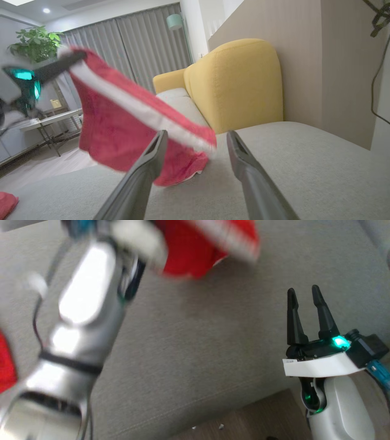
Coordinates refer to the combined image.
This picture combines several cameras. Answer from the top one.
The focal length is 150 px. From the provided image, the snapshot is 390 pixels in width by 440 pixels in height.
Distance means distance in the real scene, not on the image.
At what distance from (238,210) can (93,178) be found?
0.41 metres

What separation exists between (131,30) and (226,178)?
4015mm

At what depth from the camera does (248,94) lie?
0.61m

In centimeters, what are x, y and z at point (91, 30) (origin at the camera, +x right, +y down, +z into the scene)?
(-229.4, -202.5, 322.9)

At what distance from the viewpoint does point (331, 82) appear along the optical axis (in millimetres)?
467

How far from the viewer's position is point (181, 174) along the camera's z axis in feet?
1.04

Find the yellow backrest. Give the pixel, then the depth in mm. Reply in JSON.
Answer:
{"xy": [240, 82], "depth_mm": 589}

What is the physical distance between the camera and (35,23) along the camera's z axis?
2.89 m

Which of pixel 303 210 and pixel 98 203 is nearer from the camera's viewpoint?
pixel 303 210

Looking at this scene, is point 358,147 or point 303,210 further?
point 358,147

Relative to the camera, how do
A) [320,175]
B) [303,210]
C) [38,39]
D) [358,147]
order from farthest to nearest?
[38,39], [358,147], [320,175], [303,210]

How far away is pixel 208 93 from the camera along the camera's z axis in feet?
2.15

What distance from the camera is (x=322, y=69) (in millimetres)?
453

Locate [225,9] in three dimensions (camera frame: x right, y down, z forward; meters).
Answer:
(0.340, -1.258, 1.656)

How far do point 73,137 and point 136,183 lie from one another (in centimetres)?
281.5

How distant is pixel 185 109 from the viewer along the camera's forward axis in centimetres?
106.8

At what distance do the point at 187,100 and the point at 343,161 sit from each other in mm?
1206

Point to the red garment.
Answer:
[122, 131]

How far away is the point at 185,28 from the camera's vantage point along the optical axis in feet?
10.58
